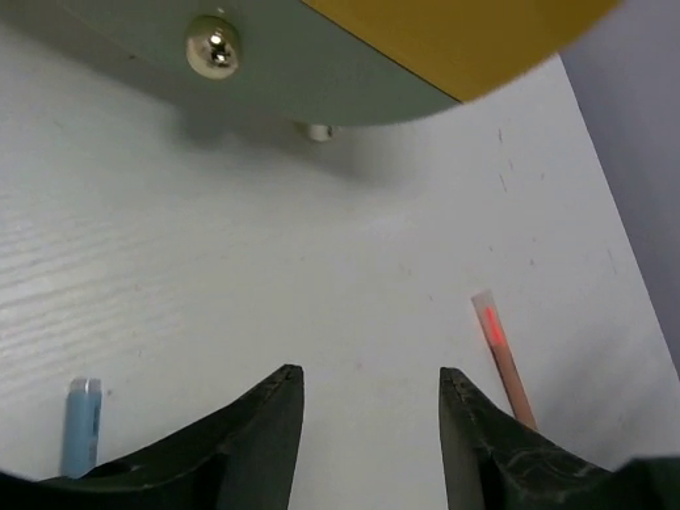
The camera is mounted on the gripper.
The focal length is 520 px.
Question: If a printed copy of the photo were rotated by 180 degrees once, where would the silver knob be, left or right?
Answer: Right.

Question: To slide the silver knob away from the centre of the photo, which side of it should you push on, left or right?
Answer: Right.

